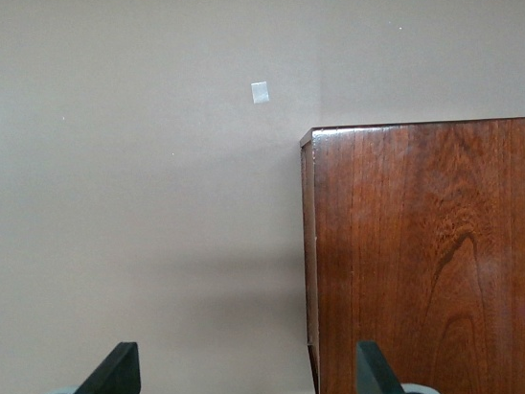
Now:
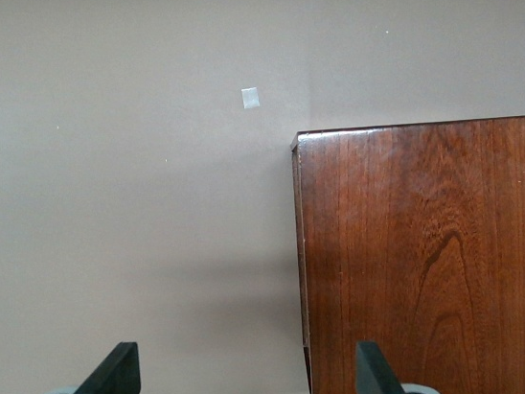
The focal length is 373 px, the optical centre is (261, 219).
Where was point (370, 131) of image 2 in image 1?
[386, 129]
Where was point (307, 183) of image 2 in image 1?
[320, 180]
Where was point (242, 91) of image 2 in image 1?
[252, 85]
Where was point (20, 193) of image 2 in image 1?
[24, 184]
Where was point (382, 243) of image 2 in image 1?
[395, 242]
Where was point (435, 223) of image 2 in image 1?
[449, 224]
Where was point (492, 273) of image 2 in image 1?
[506, 275]
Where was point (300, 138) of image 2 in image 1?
[314, 134]
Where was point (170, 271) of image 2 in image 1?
[174, 266]
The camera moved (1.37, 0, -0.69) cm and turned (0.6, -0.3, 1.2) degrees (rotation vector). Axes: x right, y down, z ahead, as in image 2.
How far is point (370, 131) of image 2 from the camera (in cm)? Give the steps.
In image 1: (386, 129)
Lens distortion: small
Corrected for the turn = (386, 129) rotated by (-0.6, 0.3, -1.2) degrees = (386, 130)
Disparity in x = 386 − 370 = 16 px
Pixels from centre = 386 − 261 = 125 px
Depth = (focal length × move right − pixels from centre × move ahead) / disparity = (373 × 1.37 − 125 × (-0.69)) / 16 = (511.01 − (-86.25)) / 16 = 597.26 / 16 = 37.3 cm
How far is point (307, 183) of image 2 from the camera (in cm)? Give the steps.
In image 1: (320, 180)
Lens distortion: small
Corrected for the turn = (320, 180) rotated by (-0.6, 0.3, -1.2) degrees = (321, 183)
Disparity in x = 321 − 307 = 14 px
Pixels from centre = 321 − 261 = 60 px
Depth = (focal length × move right − pixels from centre × move ahead) / disparity = (373 × 1.37 − 60 × (-0.69)) / 14 = (511.01 − (-41.4)) / 14 = 552.41 / 14 = 39.5 cm
